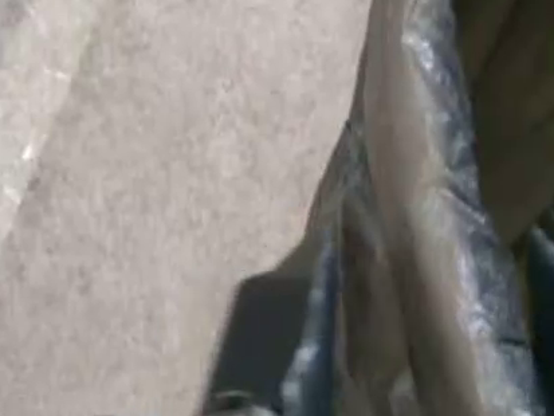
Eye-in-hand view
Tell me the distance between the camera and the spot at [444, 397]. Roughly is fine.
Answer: Somewhere near 9 centimetres.
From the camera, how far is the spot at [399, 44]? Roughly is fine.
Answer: That's 10 centimetres.
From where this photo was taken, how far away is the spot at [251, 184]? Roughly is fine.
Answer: It's about 41 centimetres away.
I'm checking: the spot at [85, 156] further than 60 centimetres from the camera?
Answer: No
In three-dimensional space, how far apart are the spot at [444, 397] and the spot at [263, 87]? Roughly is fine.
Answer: About 36 centimetres apart.
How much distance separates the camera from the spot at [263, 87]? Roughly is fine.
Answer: The spot at [263, 87] sits about 44 centimetres away.
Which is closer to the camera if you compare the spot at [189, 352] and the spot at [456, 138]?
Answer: The spot at [456, 138] is nearer the lens.
